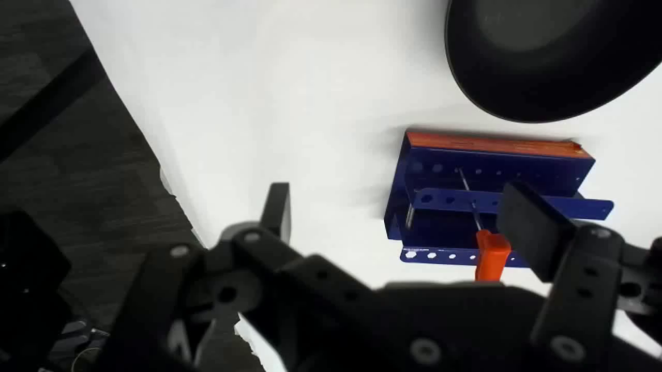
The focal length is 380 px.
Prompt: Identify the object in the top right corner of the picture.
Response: It is a black, round pan or bowl, partly cut off by the edge of the picture.

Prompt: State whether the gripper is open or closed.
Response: It is open.

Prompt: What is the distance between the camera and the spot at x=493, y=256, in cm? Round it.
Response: 30

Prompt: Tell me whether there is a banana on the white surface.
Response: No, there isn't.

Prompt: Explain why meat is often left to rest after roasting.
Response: Resting lets the juices settle back through the meat, so less is lost when it is cut.

